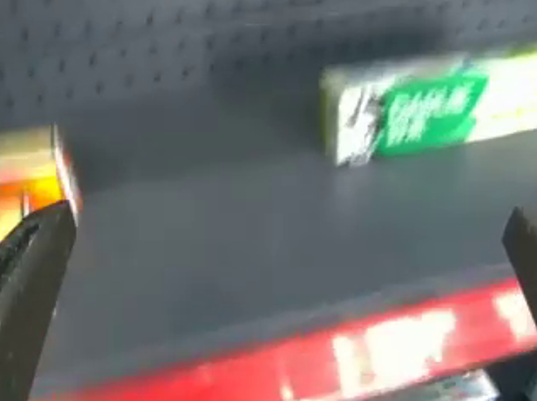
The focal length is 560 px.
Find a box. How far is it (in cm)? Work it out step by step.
Position in the image: (409, 105)
Edges: (474, 54), (486, 138)
Apparent span = sqrt((486 - 474)**2 + (138 - 54)**2) = 85 px
Physical span ~ 6.2 cm
Distance = focal length * physical span / apparent span = 560 * 6.2 / 85 = 40.8 cm
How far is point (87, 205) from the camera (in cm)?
36.9
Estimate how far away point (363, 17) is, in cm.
50.1
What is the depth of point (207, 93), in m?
0.477
